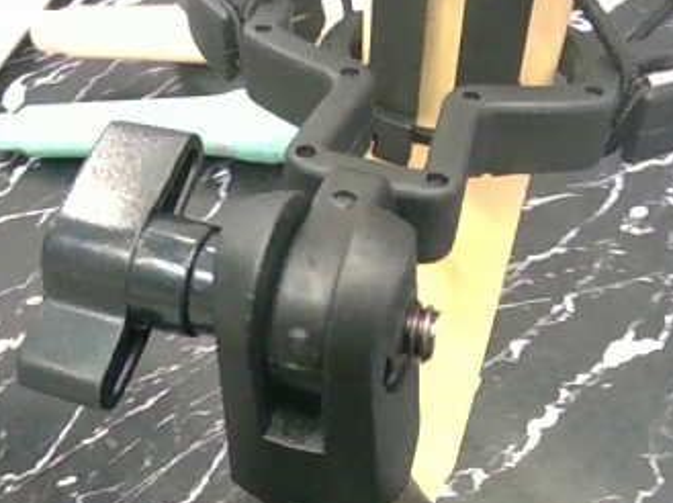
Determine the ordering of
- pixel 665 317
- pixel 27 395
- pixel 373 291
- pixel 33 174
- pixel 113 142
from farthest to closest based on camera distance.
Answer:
pixel 33 174
pixel 27 395
pixel 665 317
pixel 113 142
pixel 373 291

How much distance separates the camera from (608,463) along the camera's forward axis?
1.189 ft

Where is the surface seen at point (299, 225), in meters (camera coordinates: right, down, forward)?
(-0.004, -0.003, 0.086)

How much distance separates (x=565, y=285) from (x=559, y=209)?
0.05 m

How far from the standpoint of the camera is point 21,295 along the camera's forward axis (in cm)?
47.3

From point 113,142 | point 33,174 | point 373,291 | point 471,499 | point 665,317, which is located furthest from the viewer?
point 33,174

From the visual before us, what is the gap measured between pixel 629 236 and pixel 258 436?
14.95 inches

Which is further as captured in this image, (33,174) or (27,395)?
(33,174)

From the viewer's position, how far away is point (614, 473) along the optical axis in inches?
14.14

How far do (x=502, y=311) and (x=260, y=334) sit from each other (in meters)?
0.35

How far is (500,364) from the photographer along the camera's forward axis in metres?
0.40

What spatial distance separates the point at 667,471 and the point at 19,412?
332 millimetres

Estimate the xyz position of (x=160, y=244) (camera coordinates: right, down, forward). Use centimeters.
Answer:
(-2.0, -0.1, 9.4)

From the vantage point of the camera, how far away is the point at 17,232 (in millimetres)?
501

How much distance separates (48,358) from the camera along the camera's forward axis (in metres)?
0.10

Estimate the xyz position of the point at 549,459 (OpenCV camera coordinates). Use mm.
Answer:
(100, 97, 368)

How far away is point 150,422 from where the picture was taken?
412 mm

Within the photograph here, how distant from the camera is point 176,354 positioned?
433mm

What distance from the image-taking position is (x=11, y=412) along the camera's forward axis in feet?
1.41

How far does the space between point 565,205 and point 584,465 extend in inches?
5.89

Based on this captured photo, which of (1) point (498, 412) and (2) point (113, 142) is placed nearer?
(2) point (113, 142)

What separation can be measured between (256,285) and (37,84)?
0.55m

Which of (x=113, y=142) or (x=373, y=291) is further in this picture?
(x=113, y=142)
